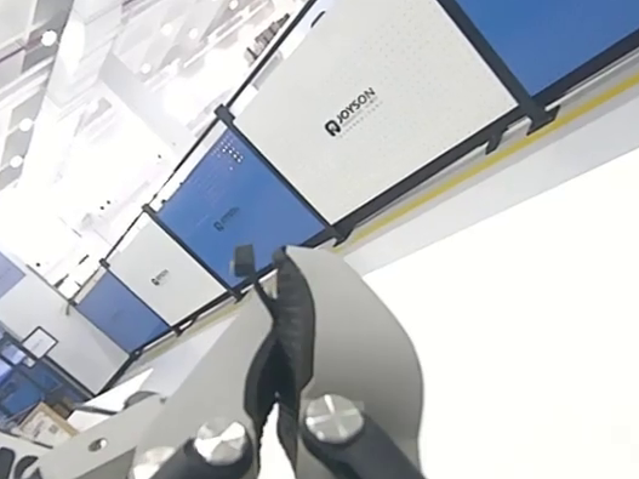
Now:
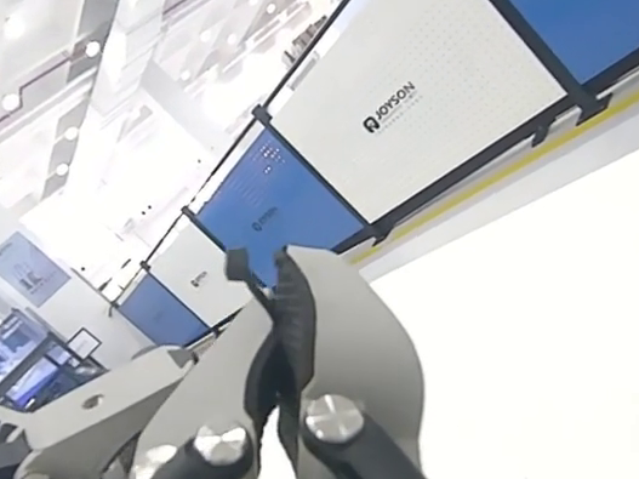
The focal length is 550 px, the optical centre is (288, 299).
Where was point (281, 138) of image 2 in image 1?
[244, 138]
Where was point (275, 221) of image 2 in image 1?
[237, 220]
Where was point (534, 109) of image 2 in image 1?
[487, 118]
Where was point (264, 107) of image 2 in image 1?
[227, 106]
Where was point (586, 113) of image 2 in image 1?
[535, 124]
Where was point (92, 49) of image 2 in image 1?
[48, 38]
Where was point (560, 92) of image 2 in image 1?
[512, 103]
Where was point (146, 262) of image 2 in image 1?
[105, 259]
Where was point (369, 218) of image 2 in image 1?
[330, 220]
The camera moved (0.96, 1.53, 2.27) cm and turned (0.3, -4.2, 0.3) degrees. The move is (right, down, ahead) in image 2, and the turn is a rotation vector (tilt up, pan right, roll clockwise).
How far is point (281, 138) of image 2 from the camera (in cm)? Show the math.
Same point in image 1: (244, 138)
Lens distortion: small
Without the rotation = (244, 138) rotated by (-0.3, 4.2, -0.3) degrees = (284, 142)
Shift in y = 142 − 138 = 4 px, too small to triangulate
Estimated depth ≈ 322.1 cm
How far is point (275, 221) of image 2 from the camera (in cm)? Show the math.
Same point in image 1: (237, 220)
Lens distortion: small
Without the rotation = (237, 220) rotated by (-0.3, 4.2, -0.3) degrees = (277, 223)
Shift in x = 277 − 275 = 2 px, too small to triangulate
Estimated depth ≈ 371.5 cm
